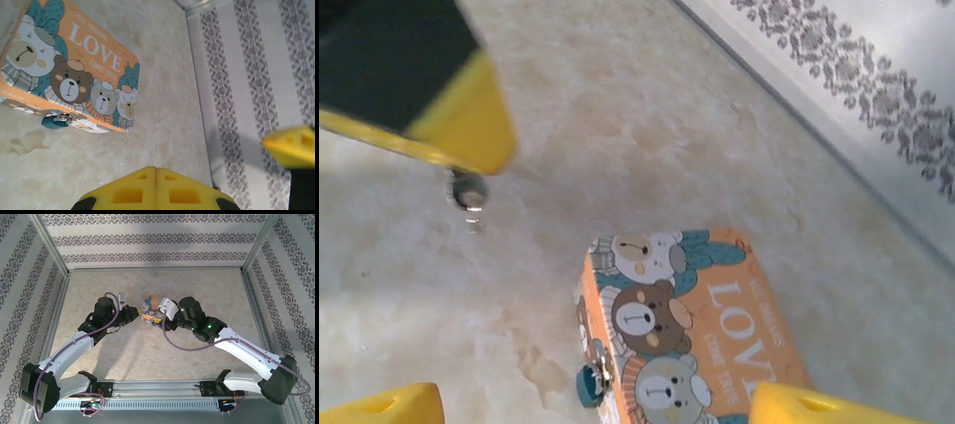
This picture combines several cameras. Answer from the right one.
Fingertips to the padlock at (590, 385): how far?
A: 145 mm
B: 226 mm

B

